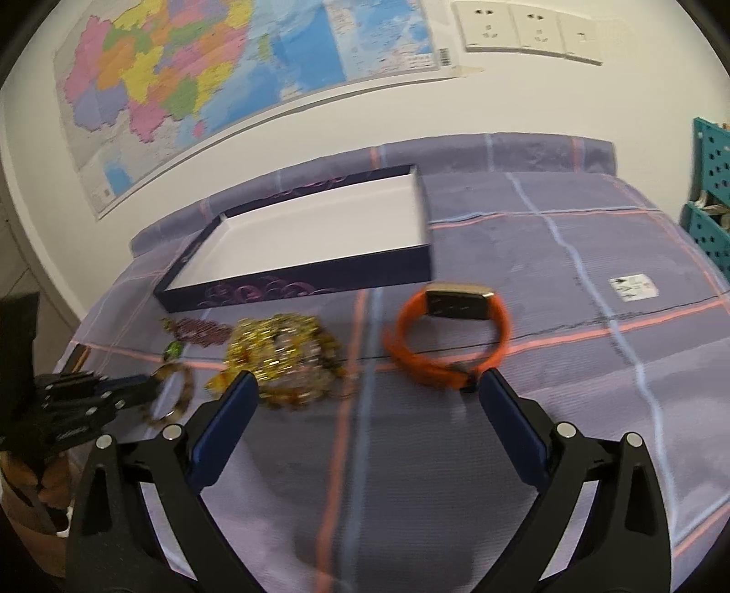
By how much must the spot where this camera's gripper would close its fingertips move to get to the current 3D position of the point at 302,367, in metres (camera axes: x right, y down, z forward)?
(-0.041, 0.008, 0.033)

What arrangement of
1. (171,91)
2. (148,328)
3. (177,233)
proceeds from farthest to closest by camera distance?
(177,233) > (171,91) > (148,328)

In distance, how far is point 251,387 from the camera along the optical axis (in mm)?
105

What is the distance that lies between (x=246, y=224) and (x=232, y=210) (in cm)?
3.3

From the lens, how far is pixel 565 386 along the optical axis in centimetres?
11.6

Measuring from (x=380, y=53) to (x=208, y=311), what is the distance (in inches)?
15.99

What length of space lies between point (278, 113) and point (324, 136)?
0.087 metres

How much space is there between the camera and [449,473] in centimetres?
10.5

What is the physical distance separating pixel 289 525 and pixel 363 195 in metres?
0.345

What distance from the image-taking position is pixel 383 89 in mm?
332

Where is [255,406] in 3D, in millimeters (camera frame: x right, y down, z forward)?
(-49, 49, 108)

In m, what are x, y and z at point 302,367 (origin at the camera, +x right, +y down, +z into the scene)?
(-0.040, 0.044, 0.162)

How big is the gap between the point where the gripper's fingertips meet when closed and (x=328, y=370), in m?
0.039

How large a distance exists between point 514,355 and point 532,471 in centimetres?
8.9

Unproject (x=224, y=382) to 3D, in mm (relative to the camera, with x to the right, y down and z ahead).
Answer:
(-99, 61, 168)

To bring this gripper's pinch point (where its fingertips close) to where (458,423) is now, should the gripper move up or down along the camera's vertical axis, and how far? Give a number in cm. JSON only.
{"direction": "down", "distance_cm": 2.7}

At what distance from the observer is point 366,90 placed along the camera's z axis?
335mm

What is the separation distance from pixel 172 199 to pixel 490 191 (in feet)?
1.992

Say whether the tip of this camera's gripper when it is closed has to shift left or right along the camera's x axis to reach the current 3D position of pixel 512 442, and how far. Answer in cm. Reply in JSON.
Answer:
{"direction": "right", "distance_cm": 4.8}

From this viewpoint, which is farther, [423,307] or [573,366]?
[423,307]

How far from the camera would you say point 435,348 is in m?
0.160

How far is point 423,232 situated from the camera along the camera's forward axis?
0.789 ft

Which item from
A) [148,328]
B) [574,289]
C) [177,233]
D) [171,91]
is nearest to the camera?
[574,289]

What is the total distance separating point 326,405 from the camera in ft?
0.491

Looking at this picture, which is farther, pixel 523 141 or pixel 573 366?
pixel 523 141

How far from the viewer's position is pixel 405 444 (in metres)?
0.123

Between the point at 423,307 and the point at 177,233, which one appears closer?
the point at 423,307
